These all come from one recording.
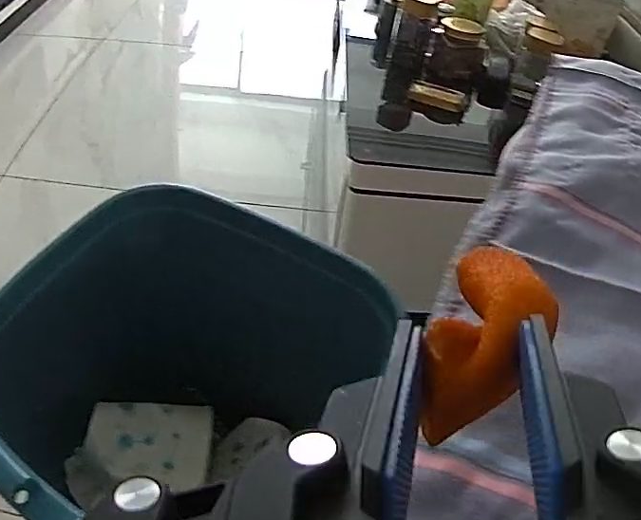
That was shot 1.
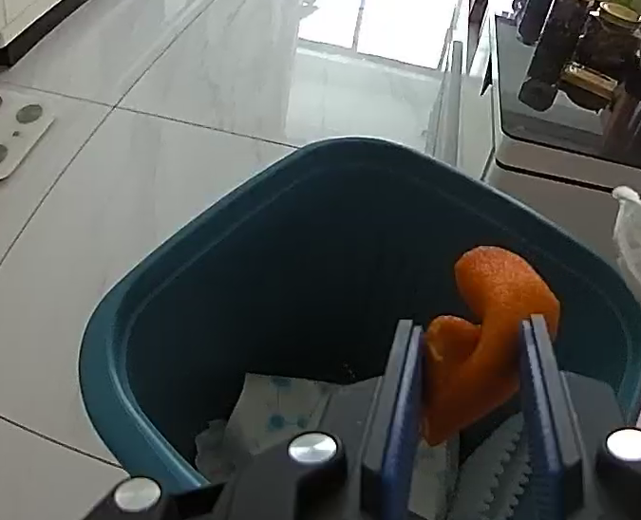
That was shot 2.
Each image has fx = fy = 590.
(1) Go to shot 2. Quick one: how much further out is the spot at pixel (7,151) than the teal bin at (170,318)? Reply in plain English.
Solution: The depth of the spot at pixel (7,151) minus the depth of the teal bin at (170,318) comes out to 37.7 inches.
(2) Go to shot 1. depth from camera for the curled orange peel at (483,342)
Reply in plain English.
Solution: From where the picture was taken, the curled orange peel at (483,342) is about 5.0 inches away.
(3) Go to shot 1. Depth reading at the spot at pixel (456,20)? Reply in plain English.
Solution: The estimated depth of the spot at pixel (456,20) from the camera is 40.6 inches.
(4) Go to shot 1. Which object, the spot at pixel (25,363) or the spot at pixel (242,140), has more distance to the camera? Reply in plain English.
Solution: Between the spot at pixel (25,363) and the spot at pixel (242,140), the object deeper in the scene is the spot at pixel (242,140).
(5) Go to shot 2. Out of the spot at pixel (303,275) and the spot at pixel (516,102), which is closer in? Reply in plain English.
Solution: When the spot at pixel (303,275) and the spot at pixel (516,102) are compared by distance to the camera, the closer is the spot at pixel (303,275).
